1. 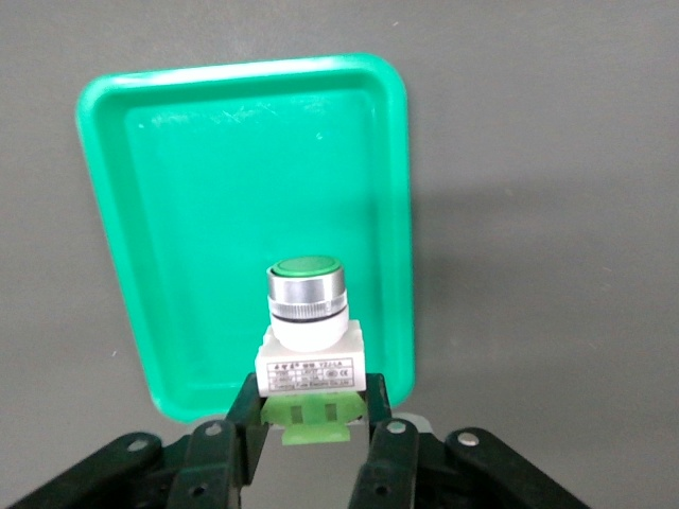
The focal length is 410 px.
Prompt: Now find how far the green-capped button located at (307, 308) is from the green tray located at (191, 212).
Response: 11.1 inches.

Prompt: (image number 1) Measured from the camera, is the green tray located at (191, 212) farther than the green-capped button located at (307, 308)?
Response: Yes.

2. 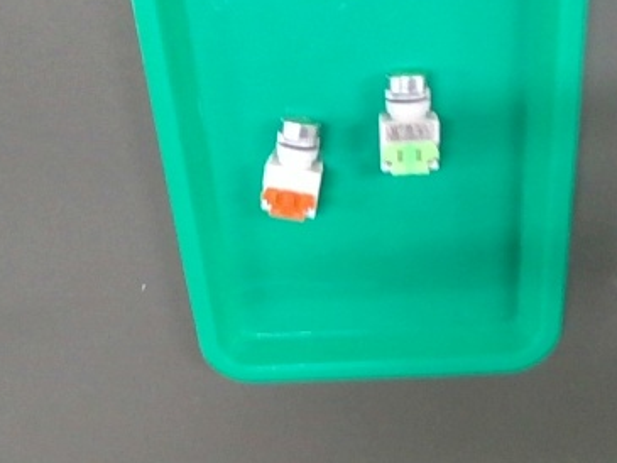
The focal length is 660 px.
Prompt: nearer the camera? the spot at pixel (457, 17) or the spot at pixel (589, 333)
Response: The spot at pixel (457, 17).

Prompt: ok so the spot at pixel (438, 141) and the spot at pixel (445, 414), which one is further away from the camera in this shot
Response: The spot at pixel (445, 414).

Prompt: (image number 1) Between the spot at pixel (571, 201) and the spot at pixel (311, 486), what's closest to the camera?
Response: The spot at pixel (571, 201).

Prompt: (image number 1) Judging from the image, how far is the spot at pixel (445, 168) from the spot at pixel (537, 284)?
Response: 6.0 inches.

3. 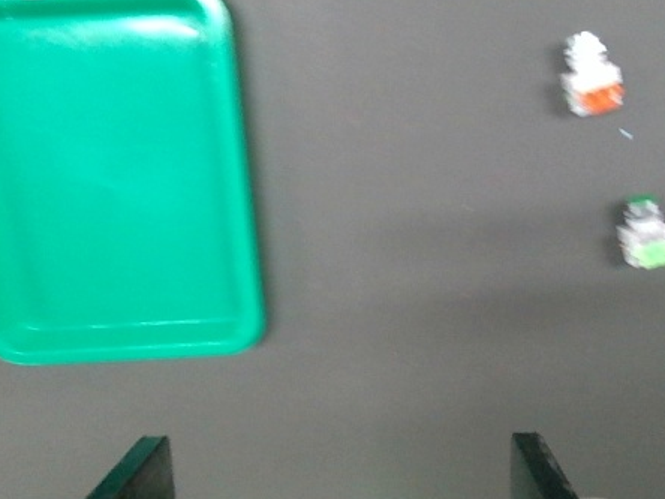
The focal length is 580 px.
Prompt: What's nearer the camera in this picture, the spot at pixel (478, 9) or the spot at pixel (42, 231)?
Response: The spot at pixel (478, 9).

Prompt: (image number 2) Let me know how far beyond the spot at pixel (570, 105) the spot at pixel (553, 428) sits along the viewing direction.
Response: 4.8 inches.

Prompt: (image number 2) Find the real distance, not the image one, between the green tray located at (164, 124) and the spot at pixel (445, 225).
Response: 8.0 inches.

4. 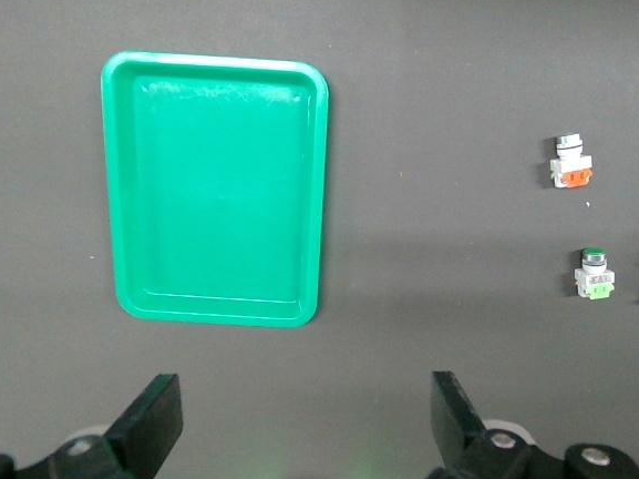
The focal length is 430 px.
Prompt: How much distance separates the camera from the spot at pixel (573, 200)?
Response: 21.4 inches.

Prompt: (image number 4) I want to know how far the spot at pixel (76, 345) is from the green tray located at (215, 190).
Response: 12.2 inches.

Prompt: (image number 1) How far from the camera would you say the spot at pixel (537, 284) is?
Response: 16.0 inches.

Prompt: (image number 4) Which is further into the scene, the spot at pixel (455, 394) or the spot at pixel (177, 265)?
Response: The spot at pixel (177, 265).

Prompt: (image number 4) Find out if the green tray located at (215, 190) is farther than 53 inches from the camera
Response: No.

